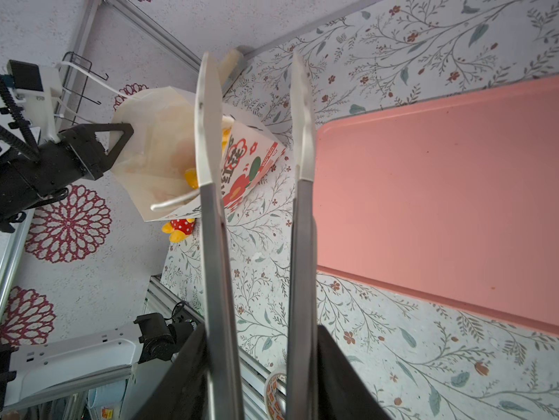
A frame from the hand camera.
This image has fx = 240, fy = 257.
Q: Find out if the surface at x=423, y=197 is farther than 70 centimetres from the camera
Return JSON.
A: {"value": false}
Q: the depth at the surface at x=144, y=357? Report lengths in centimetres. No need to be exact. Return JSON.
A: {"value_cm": 47}
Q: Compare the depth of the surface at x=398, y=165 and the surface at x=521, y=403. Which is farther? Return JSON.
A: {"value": "surface at x=398, y=165"}
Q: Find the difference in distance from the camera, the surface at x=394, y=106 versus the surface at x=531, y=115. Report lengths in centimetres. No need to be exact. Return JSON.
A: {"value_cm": 10}
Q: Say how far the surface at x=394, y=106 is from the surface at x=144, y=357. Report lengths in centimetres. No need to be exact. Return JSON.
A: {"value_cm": 66}
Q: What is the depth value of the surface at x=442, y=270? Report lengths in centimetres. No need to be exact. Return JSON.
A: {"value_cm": 33}
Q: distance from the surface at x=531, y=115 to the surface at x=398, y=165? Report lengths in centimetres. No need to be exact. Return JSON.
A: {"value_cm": 15}
